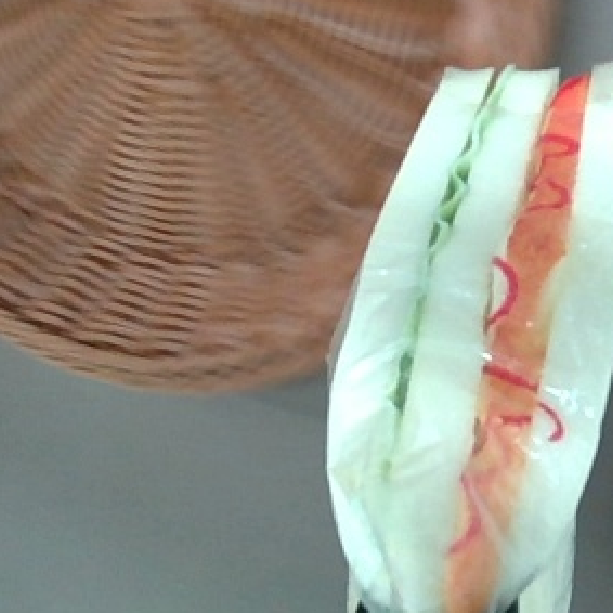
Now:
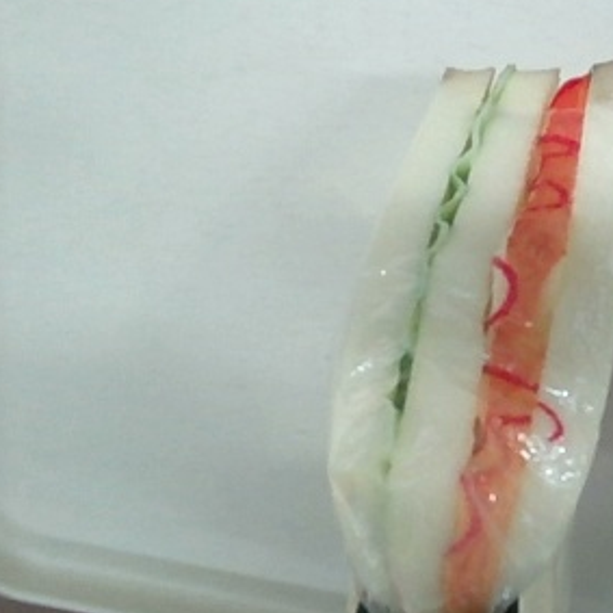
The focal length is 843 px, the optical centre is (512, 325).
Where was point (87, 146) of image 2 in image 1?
out of view
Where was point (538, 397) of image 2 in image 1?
moved
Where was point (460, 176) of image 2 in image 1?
moved
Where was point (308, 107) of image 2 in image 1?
out of view
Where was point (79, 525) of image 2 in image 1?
out of view
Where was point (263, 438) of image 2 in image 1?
out of view
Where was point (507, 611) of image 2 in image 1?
on the gripper
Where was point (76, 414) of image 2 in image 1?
out of view
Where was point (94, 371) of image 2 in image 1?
out of view
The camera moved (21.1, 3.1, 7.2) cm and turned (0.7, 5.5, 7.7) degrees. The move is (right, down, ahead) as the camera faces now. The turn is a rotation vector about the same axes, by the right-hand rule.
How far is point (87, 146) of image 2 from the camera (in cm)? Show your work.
Match in image 1: out of view, so can't triangulate
Depth by eye ≈ 23.8 cm
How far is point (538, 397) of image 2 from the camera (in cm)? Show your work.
Match in image 1: it moved, so can't triangulate
Depth by eye ≈ 13.2 cm
